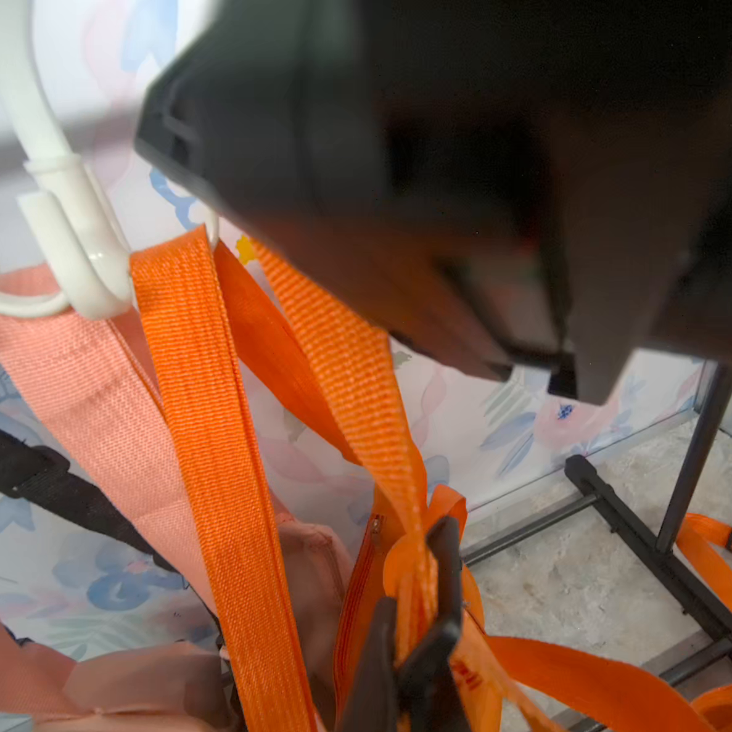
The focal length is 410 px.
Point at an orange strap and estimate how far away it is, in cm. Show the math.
Location: (175, 279)
Endpoints: (190, 499), (266, 481)
Size in the image = sqrt((266 - 190)^2 + (499 - 481)^2) = 78 px
Physical size ≈ 2.9 cm
Depth = focal length * physical size / size in the image = 410 * 2.9 / 78 = 15.2 cm
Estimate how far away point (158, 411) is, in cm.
16.8
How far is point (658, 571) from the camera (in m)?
0.467
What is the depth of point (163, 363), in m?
0.146
